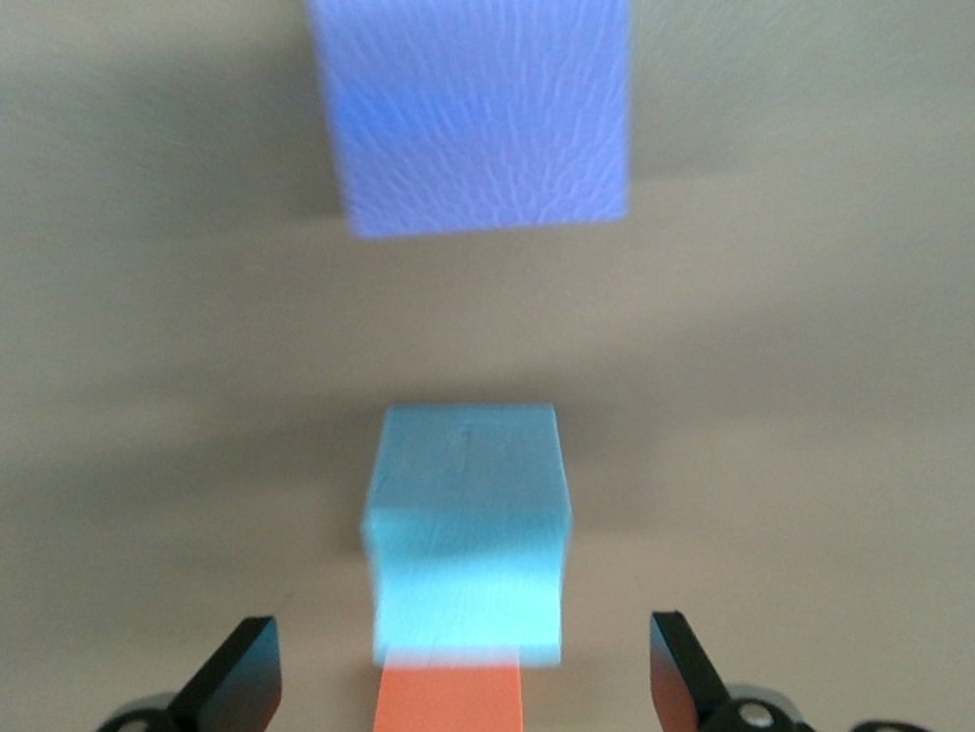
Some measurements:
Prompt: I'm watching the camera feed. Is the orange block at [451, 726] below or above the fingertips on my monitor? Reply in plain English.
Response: The orange block at [451, 726] appears below the fingertips in the photo.

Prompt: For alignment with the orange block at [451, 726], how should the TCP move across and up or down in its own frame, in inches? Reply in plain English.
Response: The alignment correction needed for the orange block at [451, 726] in gripper coordinates is 0.5 inches to the left and 3.5 inches down.

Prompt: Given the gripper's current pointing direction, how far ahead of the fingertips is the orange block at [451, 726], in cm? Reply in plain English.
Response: Depth-wise, along the approach, the orange block at [451, 726] lies in front of the fingers by 9.0 centimeters.

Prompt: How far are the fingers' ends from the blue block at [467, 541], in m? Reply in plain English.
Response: The straight-line distance between the gripper tips and the blue block at [467, 541] is 0.024 meters.

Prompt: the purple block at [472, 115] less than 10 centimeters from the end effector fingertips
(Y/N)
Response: N

